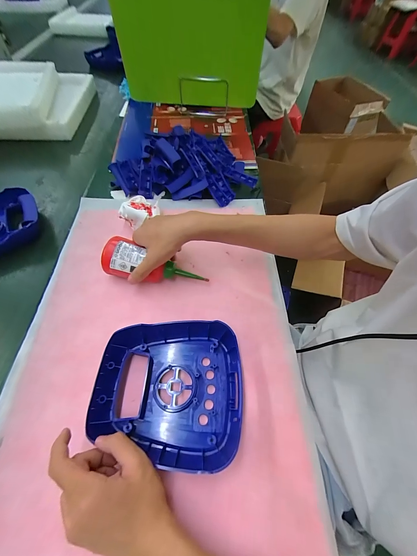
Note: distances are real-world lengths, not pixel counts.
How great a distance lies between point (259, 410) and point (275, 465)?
59 millimetres

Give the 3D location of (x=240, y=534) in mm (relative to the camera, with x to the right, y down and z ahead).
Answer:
(33, 262, 246)

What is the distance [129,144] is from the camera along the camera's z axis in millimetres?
642

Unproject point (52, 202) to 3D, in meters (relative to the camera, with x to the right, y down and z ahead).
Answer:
(-0.347, -0.167, 0.535)

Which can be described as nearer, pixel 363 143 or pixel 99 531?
pixel 99 531

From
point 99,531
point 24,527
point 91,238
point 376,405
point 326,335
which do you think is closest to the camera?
point 99,531

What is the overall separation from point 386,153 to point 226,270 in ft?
3.634

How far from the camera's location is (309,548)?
247mm

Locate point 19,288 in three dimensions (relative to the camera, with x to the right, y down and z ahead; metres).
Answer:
(-0.326, 0.019, 0.416)

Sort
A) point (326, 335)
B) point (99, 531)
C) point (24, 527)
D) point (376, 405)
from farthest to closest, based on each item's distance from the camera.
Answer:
point (326, 335), point (376, 405), point (24, 527), point (99, 531)

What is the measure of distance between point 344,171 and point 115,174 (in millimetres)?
1049

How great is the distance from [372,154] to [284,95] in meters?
0.511

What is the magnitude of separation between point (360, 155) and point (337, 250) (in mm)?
968

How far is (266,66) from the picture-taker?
112.2 cm

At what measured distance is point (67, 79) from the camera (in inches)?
30.33

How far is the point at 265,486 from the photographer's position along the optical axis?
27.3cm

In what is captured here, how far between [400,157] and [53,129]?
4.444 ft

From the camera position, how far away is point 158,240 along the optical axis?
34.7 centimetres

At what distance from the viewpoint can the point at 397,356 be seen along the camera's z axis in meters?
0.288

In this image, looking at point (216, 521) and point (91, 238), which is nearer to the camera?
point (216, 521)

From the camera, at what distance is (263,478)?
276 mm

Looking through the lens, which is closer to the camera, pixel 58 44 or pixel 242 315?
pixel 242 315

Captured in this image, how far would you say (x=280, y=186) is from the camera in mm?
1173
